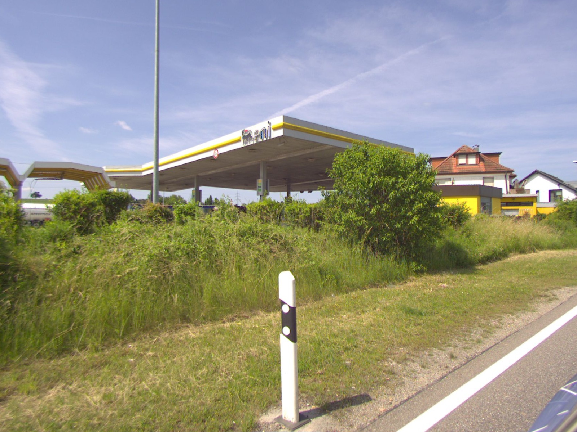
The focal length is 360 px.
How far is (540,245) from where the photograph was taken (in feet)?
53.2

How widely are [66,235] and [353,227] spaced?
615 cm

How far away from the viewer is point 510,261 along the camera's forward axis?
11.6m

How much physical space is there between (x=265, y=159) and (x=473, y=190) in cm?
1918

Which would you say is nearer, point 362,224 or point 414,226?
point 414,226

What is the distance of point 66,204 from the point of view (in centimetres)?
668

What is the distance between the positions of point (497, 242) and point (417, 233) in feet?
14.0

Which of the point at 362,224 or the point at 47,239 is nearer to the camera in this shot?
the point at 47,239

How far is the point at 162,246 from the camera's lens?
229 inches

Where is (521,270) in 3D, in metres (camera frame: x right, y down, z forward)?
(6.47, 1.47, 10.03)

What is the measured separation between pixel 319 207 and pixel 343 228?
209 centimetres

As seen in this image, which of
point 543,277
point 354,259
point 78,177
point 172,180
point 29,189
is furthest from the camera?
point 172,180

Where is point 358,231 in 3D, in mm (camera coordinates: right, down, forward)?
(1740, 379, 8970)

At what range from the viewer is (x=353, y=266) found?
8284mm

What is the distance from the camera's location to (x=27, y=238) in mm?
6057

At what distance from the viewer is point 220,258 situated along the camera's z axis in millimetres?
6344

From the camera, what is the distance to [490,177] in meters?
41.3

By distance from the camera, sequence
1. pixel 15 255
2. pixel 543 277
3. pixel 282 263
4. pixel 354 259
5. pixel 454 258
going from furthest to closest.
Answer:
pixel 454 258, pixel 543 277, pixel 354 259, pixel 282 263, pixel 15 255

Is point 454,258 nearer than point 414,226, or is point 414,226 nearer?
point 414,226

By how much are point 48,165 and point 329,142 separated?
1656cm

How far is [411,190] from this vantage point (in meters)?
9.10

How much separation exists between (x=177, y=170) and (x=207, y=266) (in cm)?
2629

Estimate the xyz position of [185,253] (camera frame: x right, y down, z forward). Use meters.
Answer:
(-1.83, 0.65, 6.35)
